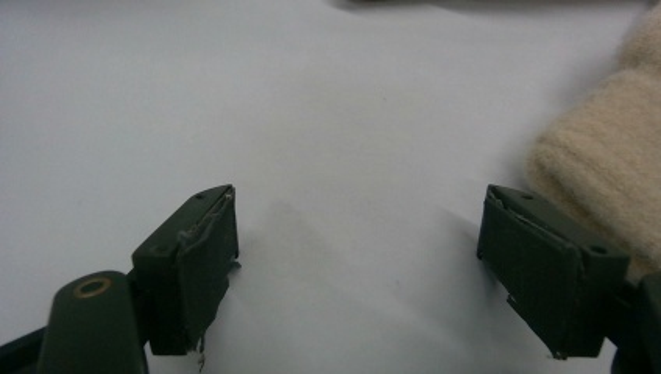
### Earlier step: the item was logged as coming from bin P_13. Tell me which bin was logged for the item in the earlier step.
The item was logged as coming from bin P_13.

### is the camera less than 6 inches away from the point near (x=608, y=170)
yes

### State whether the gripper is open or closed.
The gripper is open, with a wide gap between its jaws.

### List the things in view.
Dark gripper jaws, beige fuzzy fabric, pale flat surface, dark object at the top edge

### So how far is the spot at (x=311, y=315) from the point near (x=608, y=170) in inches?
Roughly 3.8 inches.

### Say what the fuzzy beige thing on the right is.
It looks like a piece of soft, thick fabric, though exactly what item it is isn't clear.

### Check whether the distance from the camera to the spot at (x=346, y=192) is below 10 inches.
yes

